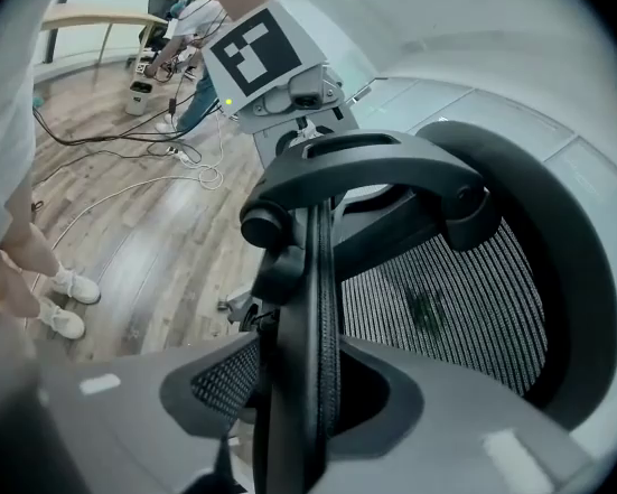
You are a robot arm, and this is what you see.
Query: Relative to the point at (159, 296), how far back does the point at (363, 118) sit (m)? Answer in JSON.
Result: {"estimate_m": 1.538}
Query: Relative to the point at (143, 255), how far back does the point at (235, 249) sit (m)? Answer in JSON.
Result: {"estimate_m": 0.487}
Query: Relative to the point at (164, 180), how far back does the point at (224, 126) sit (m)? Answer in JSON.
Result: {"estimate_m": 0.828}
Query: how far away is the point at (248, 173) from the camera in this shot
(Unit: m) Answer in JSON.
Result: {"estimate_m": 1.630}
Query: Estimate the true distance between the point at (363, 118) and the point at (248, 173). (Unit: m) Answer in JSON.
Result: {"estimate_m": 1.923}
